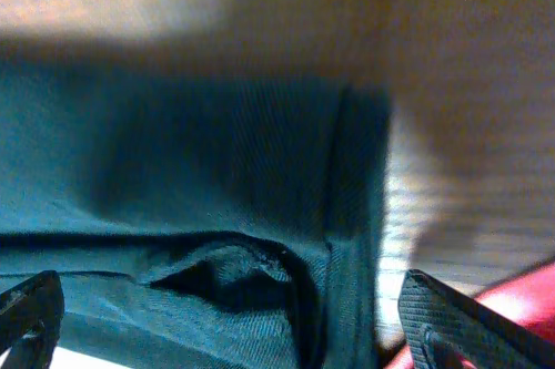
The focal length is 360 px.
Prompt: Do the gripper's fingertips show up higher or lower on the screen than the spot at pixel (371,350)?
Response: higher

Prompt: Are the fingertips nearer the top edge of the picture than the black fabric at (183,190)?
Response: no

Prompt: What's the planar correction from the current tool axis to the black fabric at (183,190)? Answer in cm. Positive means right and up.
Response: [-1.3, 2.1]

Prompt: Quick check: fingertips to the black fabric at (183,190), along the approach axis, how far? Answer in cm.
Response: 2.2

